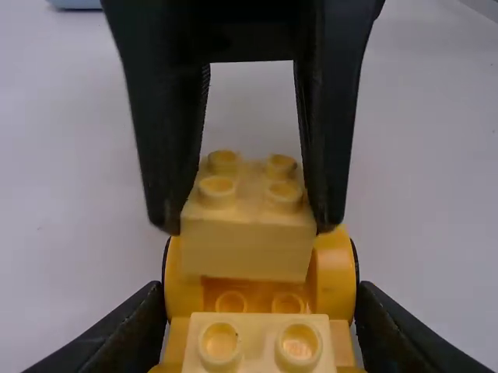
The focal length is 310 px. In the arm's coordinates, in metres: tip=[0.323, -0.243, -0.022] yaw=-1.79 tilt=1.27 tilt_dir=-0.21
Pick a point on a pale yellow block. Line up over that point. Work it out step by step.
Pale yellow block: at (257, 350)
Where the gripper would land: (257, 299)
Offset right in the picture ≈ 0.002 m
Offset up in the picture ≈ -0.023 m
Picture right, in the arm's axes = (cos(yaw), sin(yaw)) = (cos(-1.79), sin(-1.79)) = (-0.217, -0.976)
Picture up, in the arm's axes = (-sin(yaw), cos(yaw)) = (0.976, -0.217)
Move = offset right * picture right + offset up * picture up = 0.002 * (-0.217, -0.976) + (-0.023) * (0.976, -0.217) = (-0.023, 0.003) m
New position = tip + move = (0.323, -0.243) + (-0.023, 0.003) = (0.300, -0.240) m
Distance to move = sqrt((-0.023)^2 + 0.003^2) = 0.023 m
Lined up before moving (within 0.02 m)? 0.023 >= 0.02, so no
